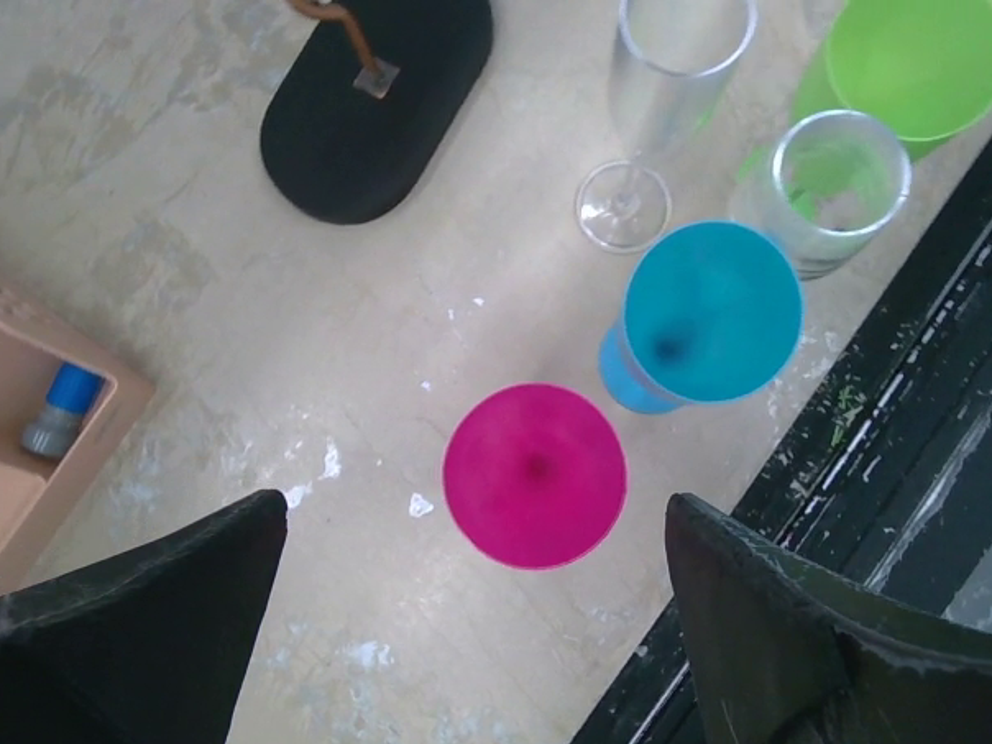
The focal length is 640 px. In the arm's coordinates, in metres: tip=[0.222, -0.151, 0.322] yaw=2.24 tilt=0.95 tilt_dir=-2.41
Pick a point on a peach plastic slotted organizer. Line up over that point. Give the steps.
Peach plastic slotted organizer: at (27, 491)
Going straight down, the gripper lands at: (522, 489)
Error right in the picture: about -0.351 m
Error up in the picture: about -0.004 m
Picture right, in the arm's axes = (cos(yaw), sin(yaw)) = (cos(2.24), sin(2.24)) = (-0.620, 0.784)
Picture up, in the arm's axes = (-sin(yaw), cos(yaw)) = (-0.784, -0.620)
Move = error right * picture right + error up * picture up = -0.351 * (-0.620, 0.784) + (-0.004) * (-0.784, -0.620) = (0.221, -0.273) m
Target = tip + move = (0.222, -0.151) + (0.221, -0.273) = (0.443, -0.424) m
Length of the move = sqrt(0.221^2 + (-0.273)^2) = 0.351 m
Lined up before moving (within 0.02 m)? 0.351 >= 0.02, so no
